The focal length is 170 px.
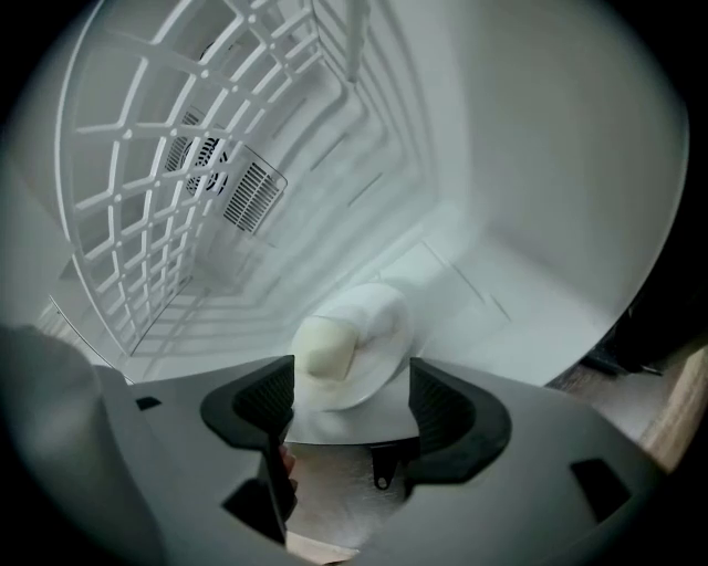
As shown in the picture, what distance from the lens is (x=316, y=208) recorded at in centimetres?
19.5

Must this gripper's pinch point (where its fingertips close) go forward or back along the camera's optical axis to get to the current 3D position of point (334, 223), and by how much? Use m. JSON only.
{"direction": "forward", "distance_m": 0.101}

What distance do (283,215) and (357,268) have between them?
0.125m

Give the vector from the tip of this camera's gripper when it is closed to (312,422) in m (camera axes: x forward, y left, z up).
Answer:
(0.029, 0.033, -0.090)

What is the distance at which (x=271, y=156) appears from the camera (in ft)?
0.508

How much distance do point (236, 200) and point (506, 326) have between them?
0.970 ft

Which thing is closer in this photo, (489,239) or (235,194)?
(489,239)

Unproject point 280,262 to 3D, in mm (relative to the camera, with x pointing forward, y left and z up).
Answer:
(239, 109, 27)

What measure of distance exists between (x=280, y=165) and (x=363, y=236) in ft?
0.441

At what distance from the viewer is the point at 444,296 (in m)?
0.118

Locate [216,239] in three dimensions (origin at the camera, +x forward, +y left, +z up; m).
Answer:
(0.210, 0.208, 0.063)

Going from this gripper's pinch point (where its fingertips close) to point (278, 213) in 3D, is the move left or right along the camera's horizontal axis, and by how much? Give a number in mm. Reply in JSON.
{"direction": "left", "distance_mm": 89}

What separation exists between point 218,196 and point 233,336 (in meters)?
0.215

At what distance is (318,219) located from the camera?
204 millimetres

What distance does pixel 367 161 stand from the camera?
0.163 meters

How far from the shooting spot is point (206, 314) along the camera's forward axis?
8.56 inches

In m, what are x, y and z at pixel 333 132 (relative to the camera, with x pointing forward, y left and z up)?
(0.143, 0.020, 0.158)

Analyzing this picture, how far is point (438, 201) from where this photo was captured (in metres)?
0.173

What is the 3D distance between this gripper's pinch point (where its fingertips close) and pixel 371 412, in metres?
0.052

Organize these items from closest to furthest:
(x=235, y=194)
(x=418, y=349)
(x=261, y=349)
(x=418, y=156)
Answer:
(x=418, y=349), (x=418, y=156), (x=235, y=194), (x=261, y=349)

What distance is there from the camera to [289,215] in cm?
19.9

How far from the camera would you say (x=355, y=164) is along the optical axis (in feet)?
0.541

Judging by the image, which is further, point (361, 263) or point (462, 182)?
point (361, 263)

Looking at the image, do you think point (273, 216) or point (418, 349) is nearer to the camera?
point (418, 349)

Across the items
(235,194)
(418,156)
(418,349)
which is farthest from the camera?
(235,194)

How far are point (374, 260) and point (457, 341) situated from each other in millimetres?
153

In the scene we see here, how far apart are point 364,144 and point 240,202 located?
169mm
